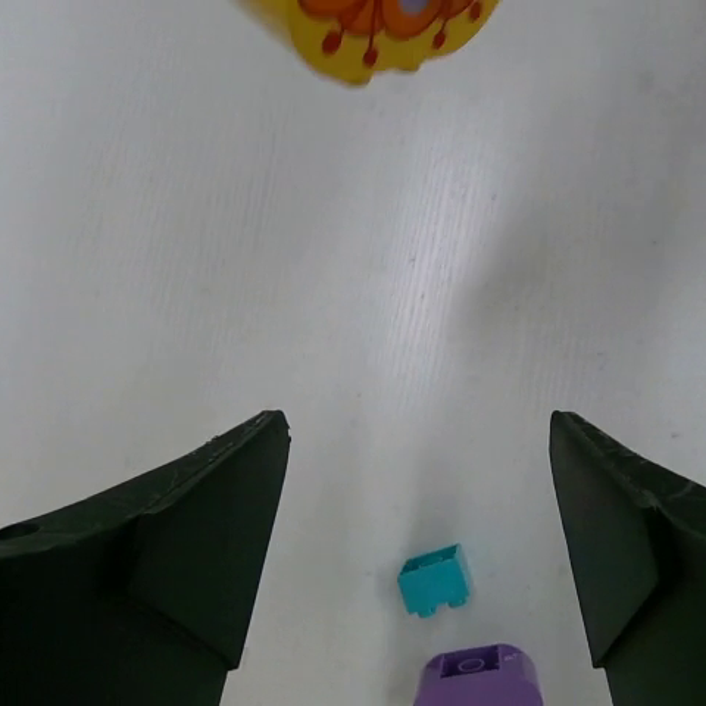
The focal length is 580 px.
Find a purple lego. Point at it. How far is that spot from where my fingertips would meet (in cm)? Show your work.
Where the fingertips would meet: pixel (413, 424), depth ≈ 14.9 cm
Purple lego: pixel (477, 680), depth ≈ 27.2 cm
Forward = object depth - fingertip depth = 27.2 - 14.9 = 12.3 cm
Right of the fingertips ≈ 2.5 cm
Down from the fingertips ≈ 13.5 cm
Distance = √(forward² + right² + down²) = √(12.3² + 2.5² + 13.5²) = 18.4 cm
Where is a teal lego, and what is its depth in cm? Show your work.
Position in the image: (434, 580)
Edges: (400, 594), (467, 571)
Size in pixels = √((467 - 400)² + (594 - 571)²) = 71 px
Real size ≈ 3.4 cm
Depth = focal length · real size / size in pixels = 580 · 3.4 / 71 = 27.8 cm
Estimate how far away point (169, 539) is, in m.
0.087
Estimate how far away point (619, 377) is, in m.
0.310
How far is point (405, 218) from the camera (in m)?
0.328
